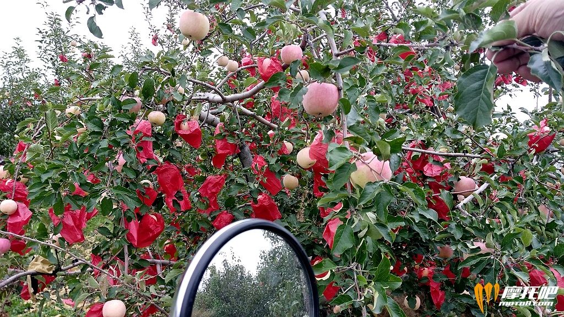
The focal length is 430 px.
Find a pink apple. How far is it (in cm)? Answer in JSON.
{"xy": [370, 170], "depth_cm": 73.7}
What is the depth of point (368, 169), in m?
0.742
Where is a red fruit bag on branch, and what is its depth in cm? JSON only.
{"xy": [172, 185], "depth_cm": 117.5}
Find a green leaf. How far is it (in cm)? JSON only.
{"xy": [476, 94], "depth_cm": 61.1}
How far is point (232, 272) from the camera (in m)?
0.560
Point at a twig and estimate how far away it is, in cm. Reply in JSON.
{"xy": [442, 153], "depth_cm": 115.0}
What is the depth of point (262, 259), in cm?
60.3
